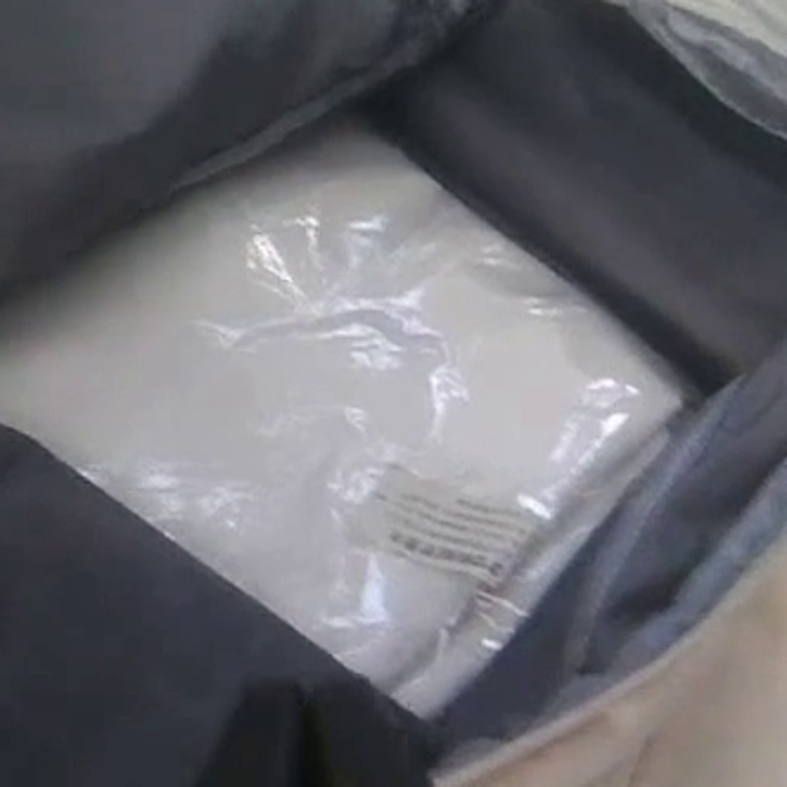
The object referred to as the small pale label is roughly 5 centimeters long.
